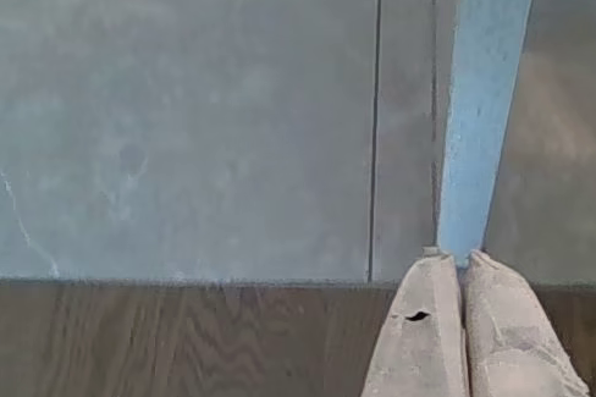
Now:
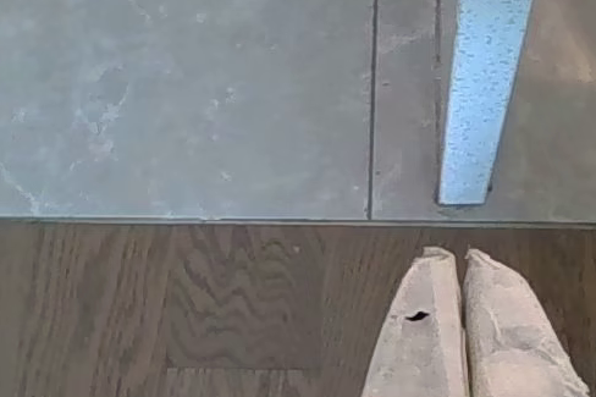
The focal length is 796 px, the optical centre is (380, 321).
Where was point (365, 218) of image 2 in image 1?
[366, 280]
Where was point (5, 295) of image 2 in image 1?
[23, 350]
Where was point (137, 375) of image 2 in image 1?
out of view
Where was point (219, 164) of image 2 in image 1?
[229, 230]
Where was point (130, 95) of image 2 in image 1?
[147, 167]
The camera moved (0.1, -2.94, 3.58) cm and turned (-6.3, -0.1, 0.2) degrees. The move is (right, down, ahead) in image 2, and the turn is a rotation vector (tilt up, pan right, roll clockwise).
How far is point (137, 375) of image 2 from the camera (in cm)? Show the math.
Same point in image 1: out of view, so can't triangulate
Estimated depth ≈ 68.4 cm
